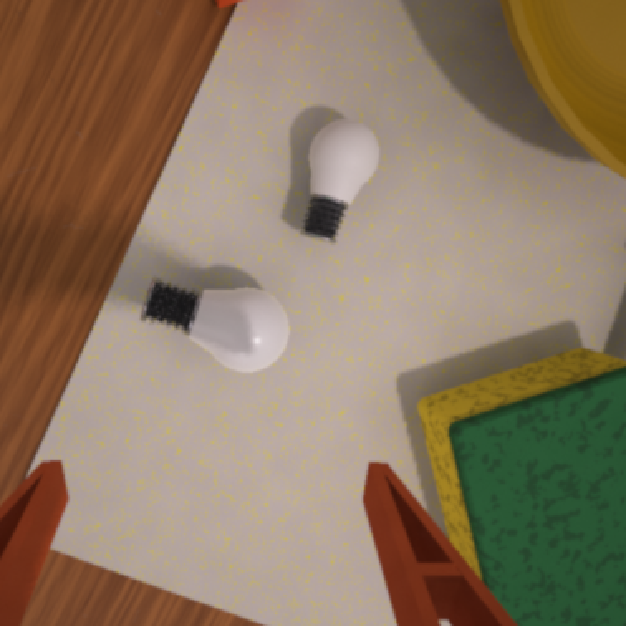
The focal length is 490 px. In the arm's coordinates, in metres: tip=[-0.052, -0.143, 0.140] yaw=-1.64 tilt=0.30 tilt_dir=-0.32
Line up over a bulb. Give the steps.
Bulb: at (224, 322)
Going straight down, the gripper lands at: (208, 373)
Gap right in the picture ≈ 0.004 m
Gap up in the picture ≈ 0.024 m
Picture right, in the arm's axes = (cos(yaw), sin(yaw)) = (cos(-1.64), sin(-1.64)) = (-0.069, -0.998)
Picture up, in the arm's axes = (-sin(yaw), cos(yaw)) = (0.998, -0.069)
Move = gap right * picture right + gap up * picture up = 0.004 * (-0.069, -0.998) + 0.024 * (0.998, -0.069) = (0.024, -0.006) m
Goal = tip + move = (-0.052, -0.143) + (0.024, -0.006) = (-0.028, -0.149) m
Distance to move = sqrt(0.024^2 + (-0.006)^2) = 0.025 m
Lined up before the move (within 0.02 m)? 0.025 >= 0.02, so no
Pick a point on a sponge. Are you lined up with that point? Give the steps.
Sponge: at (558, 491)
Going straight down, the gripper lands at: (208, 373)
Gap right in the picture ≈ 0.122 m
Gap up in the picture ≈ -0.036 m
Picture right, in the arm's axes = (cos(yaw), sin(yaw)) = (cos(-1.64), sin(-1.64)) = (-0.069, -0.998)
Picture up, in the arm's axes = (-sin(yaw), cos(yaw)) = (0.998, -0.069)
Move = gap right * picture right + gap up * picture up = 0.122 * (-0.069, -0.998) + (-0.036) * (0.998, -0.069) = (-0.044, -0.119) m
Goal = tip + move = (-0.052, -0.143) + (-0.044, -0.119) = (-0.096, -0.262) m
Distance to move = sqrt((-0.044)^2 + (-0.119)^2) = 0.127 m
Lined up (within 0.02 m)? 0.127 >= 0.02, so no
